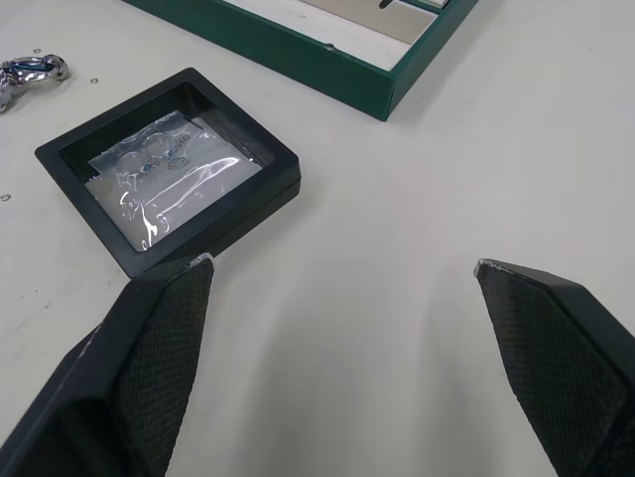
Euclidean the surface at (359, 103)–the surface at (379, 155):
0.028 metres.
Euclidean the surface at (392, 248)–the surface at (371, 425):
0.058 metres.
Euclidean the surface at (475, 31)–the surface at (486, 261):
0.154 metres.
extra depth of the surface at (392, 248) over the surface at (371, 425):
0.027 metres.
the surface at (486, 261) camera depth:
0.101 metres.
